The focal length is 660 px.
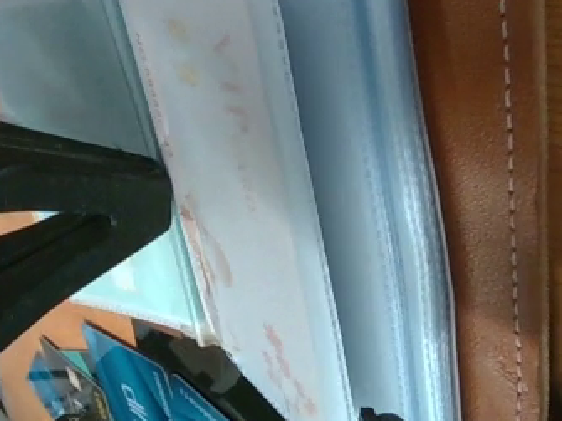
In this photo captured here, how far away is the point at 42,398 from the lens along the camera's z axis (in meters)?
0.345

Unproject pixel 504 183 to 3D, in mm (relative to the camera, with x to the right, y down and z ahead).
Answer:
(32, -4, 99)

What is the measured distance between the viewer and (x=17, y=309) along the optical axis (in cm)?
13.5

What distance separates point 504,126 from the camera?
0.096m

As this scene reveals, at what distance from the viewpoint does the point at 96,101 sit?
0.149m

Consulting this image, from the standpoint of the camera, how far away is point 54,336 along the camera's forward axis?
11.27 inches

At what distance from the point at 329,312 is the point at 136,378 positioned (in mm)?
138

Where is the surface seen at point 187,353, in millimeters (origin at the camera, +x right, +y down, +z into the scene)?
(-29, 44, 200)

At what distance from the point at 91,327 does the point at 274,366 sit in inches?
5.11

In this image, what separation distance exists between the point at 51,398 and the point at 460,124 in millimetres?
297

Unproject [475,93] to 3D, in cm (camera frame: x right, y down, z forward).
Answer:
(2.7, -1.7, 9.6)

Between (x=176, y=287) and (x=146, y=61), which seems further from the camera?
(x=176, y=287)

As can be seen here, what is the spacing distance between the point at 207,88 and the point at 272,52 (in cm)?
2.0

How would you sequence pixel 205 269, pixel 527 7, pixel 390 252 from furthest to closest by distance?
pixel 205 269 > pixel 390 252 > pixel 527 7

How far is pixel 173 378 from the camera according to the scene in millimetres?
212

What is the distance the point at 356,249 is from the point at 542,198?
29mm

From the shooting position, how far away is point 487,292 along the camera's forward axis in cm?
10.9

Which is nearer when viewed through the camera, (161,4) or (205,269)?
(161,4)

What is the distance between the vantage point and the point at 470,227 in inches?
4.17

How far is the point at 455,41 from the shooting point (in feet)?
0.311

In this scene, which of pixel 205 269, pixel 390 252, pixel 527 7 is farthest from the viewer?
pixel 205 269
